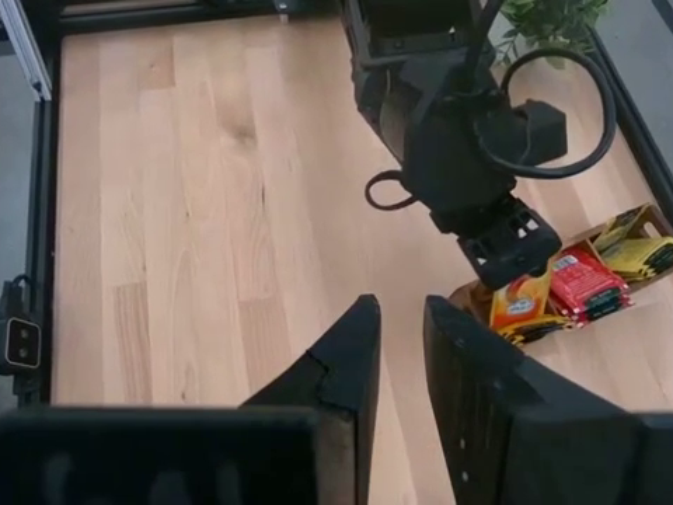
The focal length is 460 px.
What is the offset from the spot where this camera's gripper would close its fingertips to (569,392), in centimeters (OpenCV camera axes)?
(1.8, 0.3, -4.3)

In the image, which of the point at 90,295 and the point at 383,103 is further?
the point at 90,295

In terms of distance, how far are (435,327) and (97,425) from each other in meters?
0.070

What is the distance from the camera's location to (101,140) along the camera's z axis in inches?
22.31

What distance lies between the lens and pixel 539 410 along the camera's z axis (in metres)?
0.060

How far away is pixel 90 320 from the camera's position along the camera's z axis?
1.587 ft

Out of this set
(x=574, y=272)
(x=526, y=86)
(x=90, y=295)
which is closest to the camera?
(x=574, y=272)

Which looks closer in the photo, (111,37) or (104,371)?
(104,371)

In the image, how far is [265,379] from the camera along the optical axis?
46.4cm

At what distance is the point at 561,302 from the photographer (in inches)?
17.37

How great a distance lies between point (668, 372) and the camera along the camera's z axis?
0.470m

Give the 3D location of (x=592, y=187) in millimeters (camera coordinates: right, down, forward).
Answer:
(321, -82, 553)

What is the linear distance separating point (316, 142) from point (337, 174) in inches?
2.09

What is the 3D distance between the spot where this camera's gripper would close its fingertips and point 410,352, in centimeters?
38.2

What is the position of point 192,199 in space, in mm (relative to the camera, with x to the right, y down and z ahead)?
(-166, -61, 537)

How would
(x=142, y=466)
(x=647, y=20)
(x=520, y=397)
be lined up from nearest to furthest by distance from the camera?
1. (x=142, y=466)
2. (x=520, y=397)
3. (x=647, y=20)

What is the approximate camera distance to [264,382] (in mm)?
462

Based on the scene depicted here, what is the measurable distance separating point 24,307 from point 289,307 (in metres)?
0.262

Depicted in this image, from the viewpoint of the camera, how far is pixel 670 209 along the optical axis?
0.528m

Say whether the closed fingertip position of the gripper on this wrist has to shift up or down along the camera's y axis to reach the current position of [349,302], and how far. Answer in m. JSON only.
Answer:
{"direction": "down", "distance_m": 0.036}

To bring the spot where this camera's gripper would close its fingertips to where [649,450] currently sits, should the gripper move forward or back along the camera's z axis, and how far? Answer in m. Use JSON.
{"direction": "back", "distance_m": 0.072}

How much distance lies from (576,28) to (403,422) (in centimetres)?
49.2

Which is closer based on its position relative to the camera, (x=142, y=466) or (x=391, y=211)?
(x=142, y=466)

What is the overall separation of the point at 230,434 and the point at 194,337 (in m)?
0.469

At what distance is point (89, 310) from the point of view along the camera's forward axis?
0.488 metres

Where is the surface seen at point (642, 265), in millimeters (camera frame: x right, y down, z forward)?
(308, 13, 440)

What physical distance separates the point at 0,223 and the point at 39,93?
107.5cm
